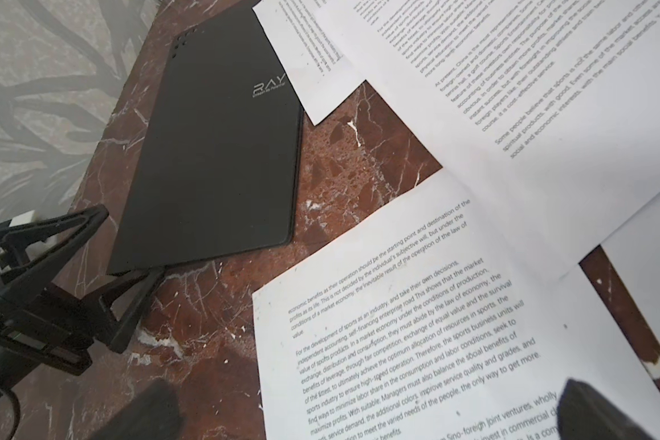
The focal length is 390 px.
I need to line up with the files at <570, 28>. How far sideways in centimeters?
Right: 13 cm.
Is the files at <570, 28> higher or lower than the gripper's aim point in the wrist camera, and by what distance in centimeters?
Up: 6 cm.
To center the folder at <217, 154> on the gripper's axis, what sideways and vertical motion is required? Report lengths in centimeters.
Left: 15 cm; down: 7 cm.
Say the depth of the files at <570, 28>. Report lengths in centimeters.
About 23 cm.
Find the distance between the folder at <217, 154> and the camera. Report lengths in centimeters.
About 40 cm.
